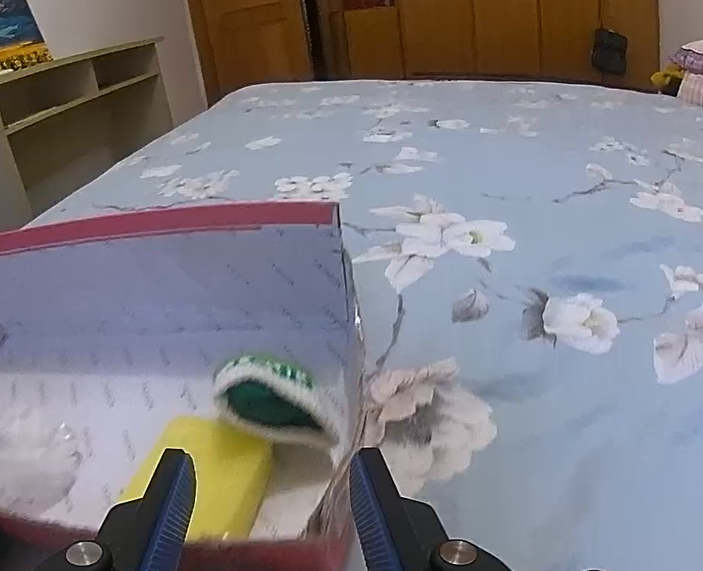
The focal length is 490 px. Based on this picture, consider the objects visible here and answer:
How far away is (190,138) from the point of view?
2.691 feet

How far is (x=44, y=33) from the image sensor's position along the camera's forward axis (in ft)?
5.24

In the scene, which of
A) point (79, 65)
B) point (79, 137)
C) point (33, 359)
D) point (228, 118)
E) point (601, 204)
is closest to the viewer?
point (33, 359)

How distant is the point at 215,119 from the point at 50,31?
1.46 meters

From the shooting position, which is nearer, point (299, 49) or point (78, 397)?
point (78, 397)

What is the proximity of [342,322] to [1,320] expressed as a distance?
0.26 metres

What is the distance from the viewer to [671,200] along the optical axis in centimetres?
49.3

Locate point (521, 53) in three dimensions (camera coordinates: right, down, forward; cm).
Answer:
(102.2, -134.5, 246.8)

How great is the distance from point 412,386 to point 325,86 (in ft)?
3.68

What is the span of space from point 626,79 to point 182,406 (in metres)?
3.11

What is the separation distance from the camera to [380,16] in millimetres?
2589

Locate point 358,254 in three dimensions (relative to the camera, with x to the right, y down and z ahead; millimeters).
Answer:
(5, -24, 369)

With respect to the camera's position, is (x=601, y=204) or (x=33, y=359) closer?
(x=33, y=359)

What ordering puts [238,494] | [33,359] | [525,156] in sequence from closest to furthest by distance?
[238,494] → [33,359] → [525,156]

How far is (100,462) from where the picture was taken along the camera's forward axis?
0.22 metres

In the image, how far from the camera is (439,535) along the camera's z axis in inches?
3.14

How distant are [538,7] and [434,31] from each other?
0.65 meters

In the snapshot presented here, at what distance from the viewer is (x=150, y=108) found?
6.611 ft

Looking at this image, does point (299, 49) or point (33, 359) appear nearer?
point (33, 359)

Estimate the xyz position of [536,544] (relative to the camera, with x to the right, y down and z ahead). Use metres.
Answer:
(0.080, 0.101, 0.167)

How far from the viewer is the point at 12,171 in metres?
1.13

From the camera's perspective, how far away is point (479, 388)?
242mm

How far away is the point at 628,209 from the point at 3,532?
1.929ft
